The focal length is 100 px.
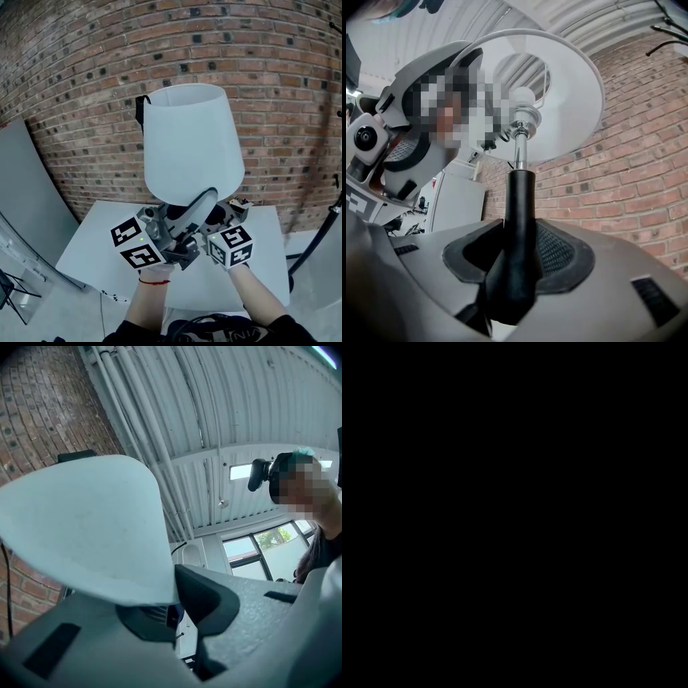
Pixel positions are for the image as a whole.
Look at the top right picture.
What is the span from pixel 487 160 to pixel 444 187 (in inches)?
35.96

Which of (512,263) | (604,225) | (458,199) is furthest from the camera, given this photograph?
(458,199)

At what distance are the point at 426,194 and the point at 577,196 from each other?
19.288 ft

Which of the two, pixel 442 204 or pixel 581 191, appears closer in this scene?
pixel 581 191

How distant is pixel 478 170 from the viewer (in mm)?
1780

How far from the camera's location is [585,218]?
37.1 centimetres

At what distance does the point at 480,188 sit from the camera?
1.166 meters

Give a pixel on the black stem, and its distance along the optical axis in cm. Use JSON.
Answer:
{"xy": [520, 200], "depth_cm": 9.8}

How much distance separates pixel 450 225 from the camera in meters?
0.831

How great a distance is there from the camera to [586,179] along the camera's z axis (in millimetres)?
423

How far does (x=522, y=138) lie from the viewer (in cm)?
11.2

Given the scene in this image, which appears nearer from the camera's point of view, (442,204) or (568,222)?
(568,222)

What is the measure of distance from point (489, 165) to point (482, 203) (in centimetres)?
61.8

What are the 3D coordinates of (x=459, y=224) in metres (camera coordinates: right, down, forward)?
(-0.589, 0.555, 0.894)

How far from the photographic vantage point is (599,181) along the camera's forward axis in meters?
0.373

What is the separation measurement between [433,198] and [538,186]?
101.3 centimetres

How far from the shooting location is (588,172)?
42.6cm

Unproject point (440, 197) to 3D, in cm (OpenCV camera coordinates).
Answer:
(-75.8, 26.1, 84.1)
